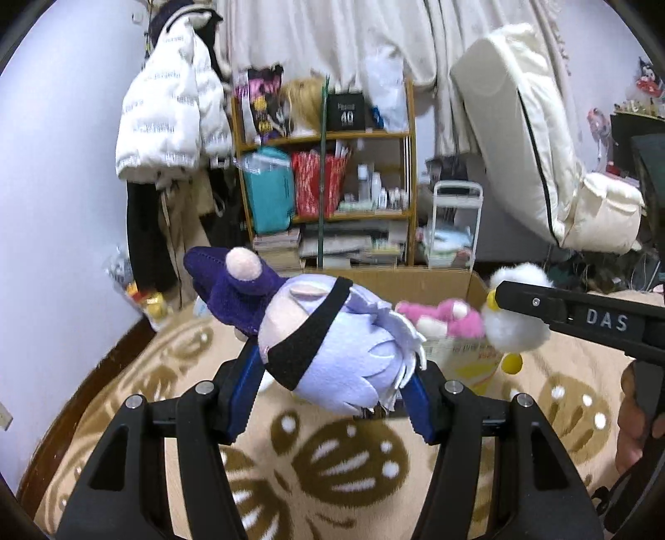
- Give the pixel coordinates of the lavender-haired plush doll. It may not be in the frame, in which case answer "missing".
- (333, 353)
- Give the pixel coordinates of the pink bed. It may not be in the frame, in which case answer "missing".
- missing
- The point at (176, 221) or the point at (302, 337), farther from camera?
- the point at (176, 221)
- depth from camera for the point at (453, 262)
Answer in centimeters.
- about 86.8 centimetres
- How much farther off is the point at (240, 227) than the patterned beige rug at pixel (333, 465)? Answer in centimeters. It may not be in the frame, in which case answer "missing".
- about 89.8 centimetres
